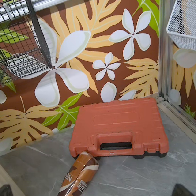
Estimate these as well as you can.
<question>How far from the brown bottle at (75, 185) is the spot at pixel (84, 55)?</question>
<answer>13.6 in</answer>
<question>Is it the spot at pixel (48, 152) or the brown bottle at (75, 185) that's closer to the camera?</question>
<answer>the brown bottle at (75, 185)</answer>
<question>Taking 10 in as the threshold, is the spot at pixel (108, 144) beyond it from the camera?</question>
<answer>yes</answer>
